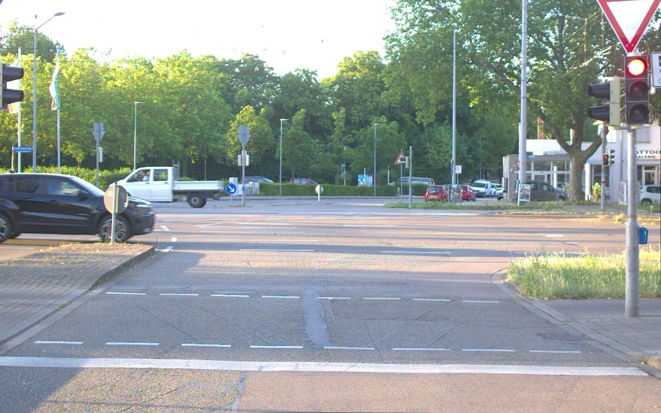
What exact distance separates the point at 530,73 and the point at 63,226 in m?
49.3

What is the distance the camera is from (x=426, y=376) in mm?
9875

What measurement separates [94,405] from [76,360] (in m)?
2.06

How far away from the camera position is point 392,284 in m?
18.2

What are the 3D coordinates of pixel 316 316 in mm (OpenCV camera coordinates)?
(-139, 1336, 13950)

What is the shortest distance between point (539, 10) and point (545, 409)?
59.4 meters

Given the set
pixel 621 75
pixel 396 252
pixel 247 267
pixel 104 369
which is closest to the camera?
pixel 104 369

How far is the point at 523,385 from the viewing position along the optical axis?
9.52m

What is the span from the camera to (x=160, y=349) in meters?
11.1

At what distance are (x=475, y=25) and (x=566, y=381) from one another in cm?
5686

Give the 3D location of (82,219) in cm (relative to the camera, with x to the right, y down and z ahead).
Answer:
(-534, 37, 2569)

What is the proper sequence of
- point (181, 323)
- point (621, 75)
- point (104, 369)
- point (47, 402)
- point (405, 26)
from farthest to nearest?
point (405, 26) > point (621, 75) > point (181, 323) > point (104, 369) > point (47, 402)

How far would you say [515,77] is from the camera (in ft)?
230

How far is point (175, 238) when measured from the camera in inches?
1114

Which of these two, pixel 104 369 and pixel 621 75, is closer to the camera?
pixel 104 369

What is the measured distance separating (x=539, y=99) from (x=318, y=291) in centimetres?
5582

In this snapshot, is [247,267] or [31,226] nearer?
[247,267]

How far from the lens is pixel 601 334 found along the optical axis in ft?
43.2

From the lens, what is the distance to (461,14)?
65563mm

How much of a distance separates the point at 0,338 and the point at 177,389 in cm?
329

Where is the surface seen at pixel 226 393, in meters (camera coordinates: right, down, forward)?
(-0.77, 1.43, 8.91)

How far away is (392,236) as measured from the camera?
98.0ft

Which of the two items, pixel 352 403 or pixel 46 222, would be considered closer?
pixel 352 403
